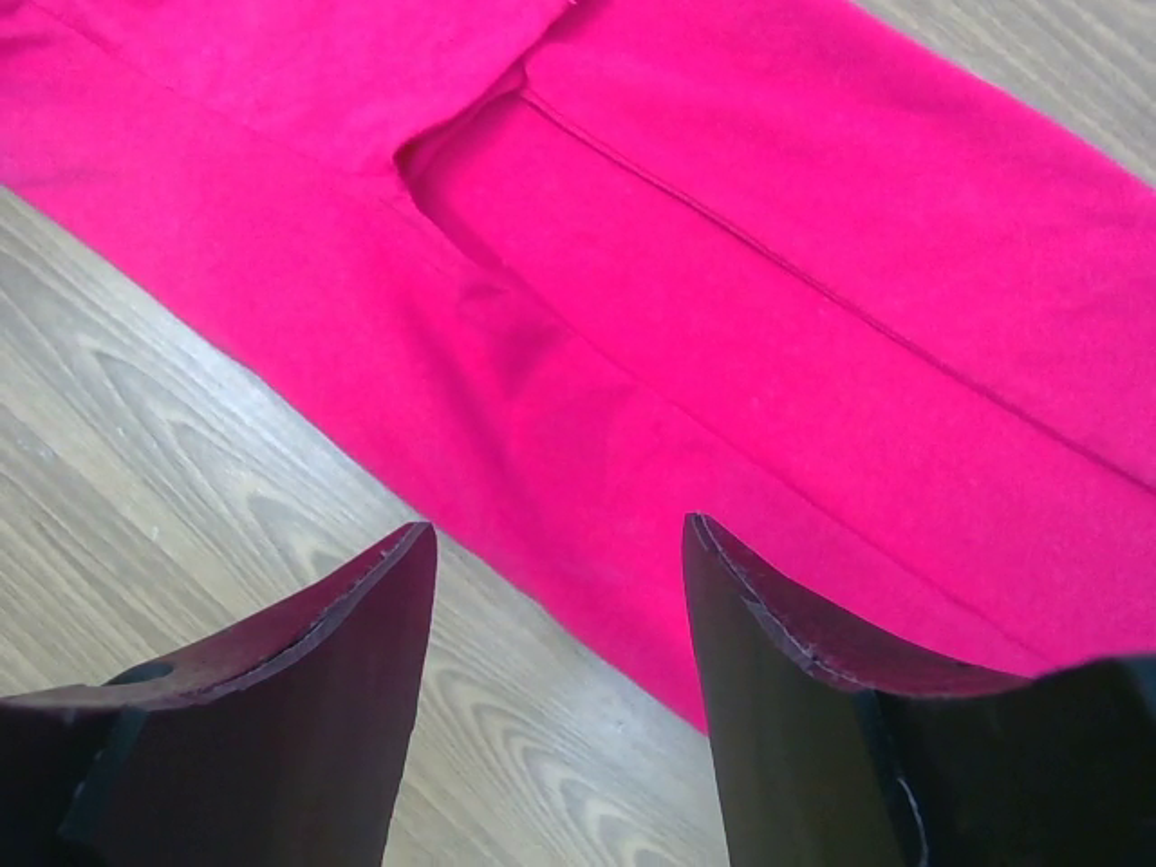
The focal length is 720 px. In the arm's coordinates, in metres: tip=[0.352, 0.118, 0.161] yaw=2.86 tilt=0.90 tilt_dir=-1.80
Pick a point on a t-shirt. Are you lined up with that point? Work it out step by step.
T-shirt: at (777, 271)
Spot straight below the gripper: (591, 497)
Error right in the picture ≈ 0.071 m
Error up in the picture ≈ 0.085 m
Picture right, in the arm's axes = (cos(yaw), sin(yaw)) = (cos(2.86), sin(2.86)) = (-0.961, 0.278)
Picture up, in the arm's axes = (-sin(yaw), cos(yaw)) = (-0.278, -0.961)
Move = error right * picture right + error up * picture up = 0.071 * (-0.961, 0.278) + 0.085 * (-0.278, -0.961) = (-0.092, -0.062) m
Target = tip + move = (0.352, 0.118) + (-0.092, -0.062) = (0.260, 0.056) m
Distance to move = sqrt((-0.092)^2 + (-0.062)^2) = 0.111 m
Lined up (within 0.02 m)? 0.111 >= 0.02, so no
